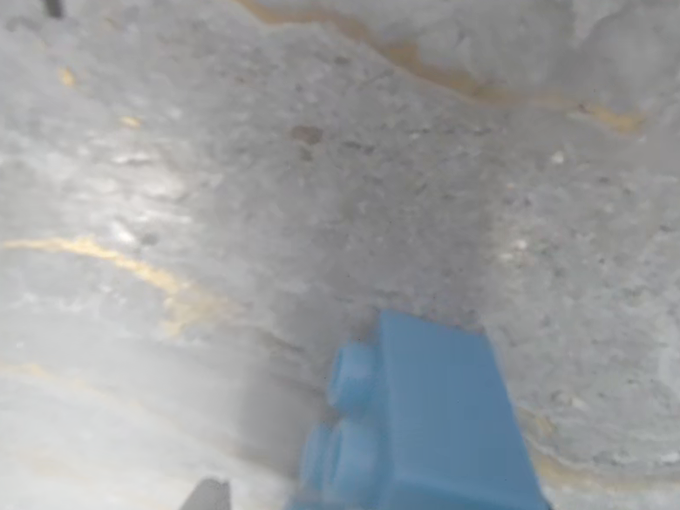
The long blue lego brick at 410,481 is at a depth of 7.2 cm.
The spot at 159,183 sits 8.6 cm from the camera.
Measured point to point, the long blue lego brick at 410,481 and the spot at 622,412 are 5.3 cm apart.
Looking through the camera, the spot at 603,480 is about 11.2 cm away.
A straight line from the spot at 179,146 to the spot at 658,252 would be 7.5 cm long.
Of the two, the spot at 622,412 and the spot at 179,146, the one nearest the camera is the spot at 179,146.
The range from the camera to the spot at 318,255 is 9.1 cm.
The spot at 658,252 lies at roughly 9.0 cm from the camera.
